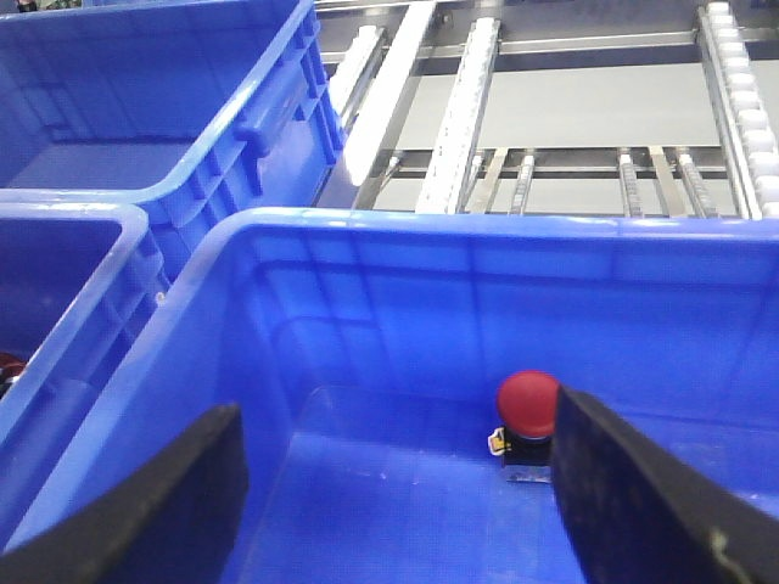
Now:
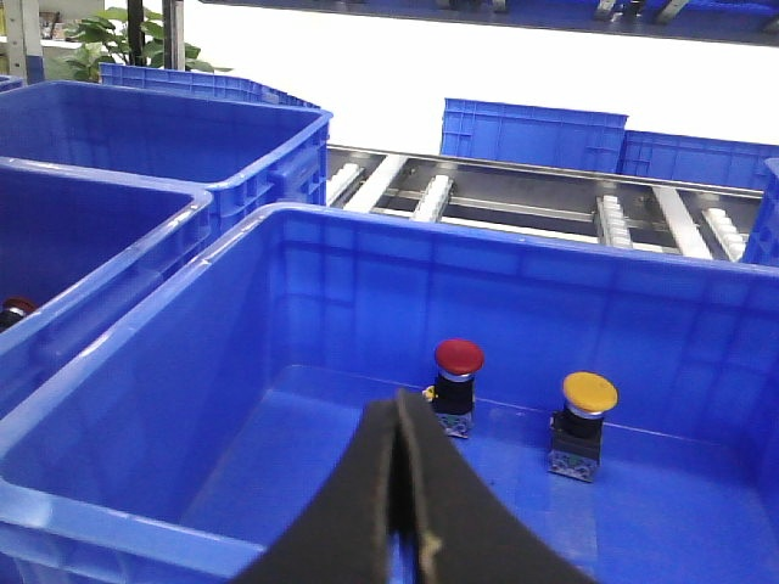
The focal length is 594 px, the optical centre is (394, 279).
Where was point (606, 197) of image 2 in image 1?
[712, 6]
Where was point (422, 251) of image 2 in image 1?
[456, 258]
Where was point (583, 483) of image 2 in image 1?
hidden
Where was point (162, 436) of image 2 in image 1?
out of view
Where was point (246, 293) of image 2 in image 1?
[219, 365]
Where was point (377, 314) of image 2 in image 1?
[411, 332]
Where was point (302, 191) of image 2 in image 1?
[296, 121]
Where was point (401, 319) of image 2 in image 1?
[444, 336]
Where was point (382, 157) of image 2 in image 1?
[404, 8]
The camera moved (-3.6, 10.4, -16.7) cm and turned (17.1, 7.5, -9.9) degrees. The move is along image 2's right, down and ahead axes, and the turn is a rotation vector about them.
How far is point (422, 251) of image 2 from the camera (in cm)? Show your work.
In image 1: (456, 258)
Lens distortion: small
With the camera's turn undone = (456, 258) rotated by (-17.1, -7.5, 9.9) degrees = (366, 443)
Disparity in y = 443 − 251 = 192 px
Pixels from centre = 443 − 279 = 164 px
Depth = (focal length × move down − pixels from centre × move ahead) ÷ disparity = (594 × 10.4 − 164 × (-16.7)) ÷ 192 = (6177.6 − (-2738.8)) ÷ 192 = 8916.4 ÷ 192 = 46.4 cm
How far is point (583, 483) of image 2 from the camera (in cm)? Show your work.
In image 1: hidden, so can't triangulate
Depth ≈ 44.2 cm
